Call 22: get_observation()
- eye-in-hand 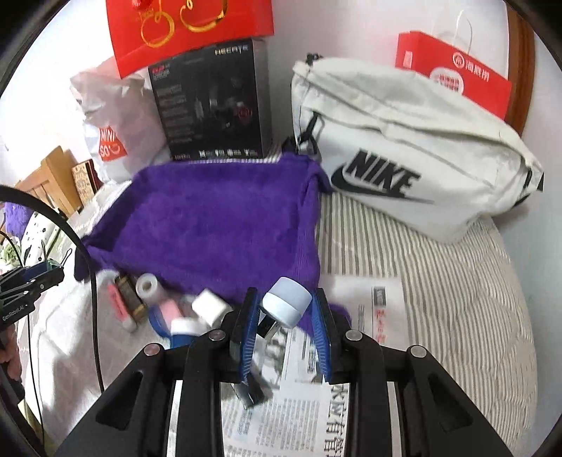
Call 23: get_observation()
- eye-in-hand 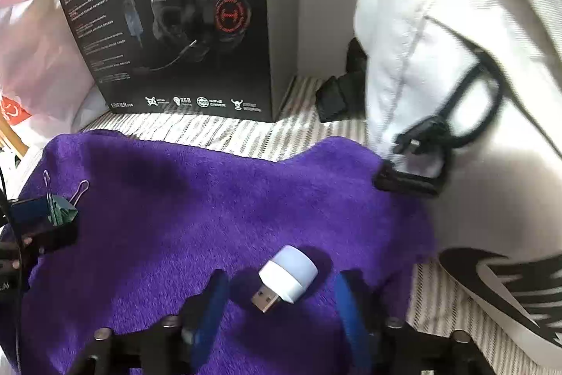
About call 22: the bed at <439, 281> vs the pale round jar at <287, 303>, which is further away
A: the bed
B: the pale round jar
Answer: A: the bed
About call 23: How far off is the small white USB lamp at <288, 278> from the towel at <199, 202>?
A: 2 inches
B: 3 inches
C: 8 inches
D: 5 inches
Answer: B: 3 inches
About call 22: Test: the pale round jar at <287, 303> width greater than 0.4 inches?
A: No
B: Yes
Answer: B: Yes
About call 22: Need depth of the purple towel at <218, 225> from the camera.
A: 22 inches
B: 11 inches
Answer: B: 11 inches
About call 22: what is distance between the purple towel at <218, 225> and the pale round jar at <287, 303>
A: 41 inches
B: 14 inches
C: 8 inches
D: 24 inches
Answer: C: 8 inches
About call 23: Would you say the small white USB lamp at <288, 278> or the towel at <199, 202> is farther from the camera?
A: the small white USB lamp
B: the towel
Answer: B: the towel
